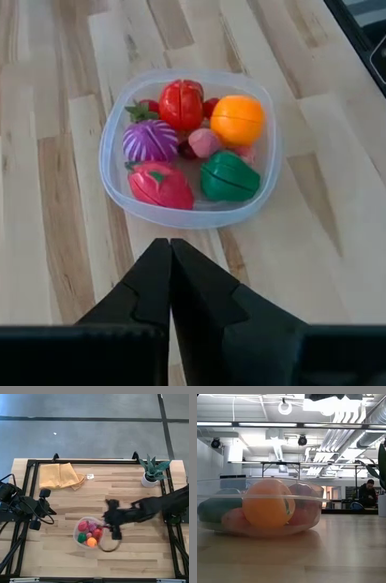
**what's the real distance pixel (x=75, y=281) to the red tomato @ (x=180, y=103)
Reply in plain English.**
Best guess: 208 mm.

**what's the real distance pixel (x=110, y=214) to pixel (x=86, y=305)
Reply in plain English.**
Best guess: 94 mm.

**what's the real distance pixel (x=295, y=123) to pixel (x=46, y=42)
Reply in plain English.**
Best guess: 345 mm.

